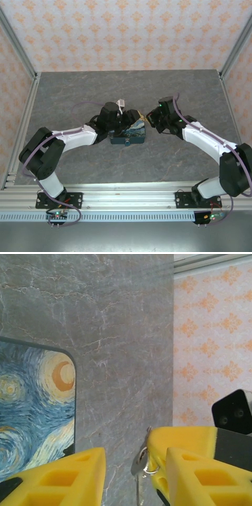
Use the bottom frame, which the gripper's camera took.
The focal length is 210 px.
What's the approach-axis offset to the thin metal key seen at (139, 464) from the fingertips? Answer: Along the gripper's pointing direction, the thin metal key seen at (139, 464) lies ahead of the fingertips by 2.1 centimetres.
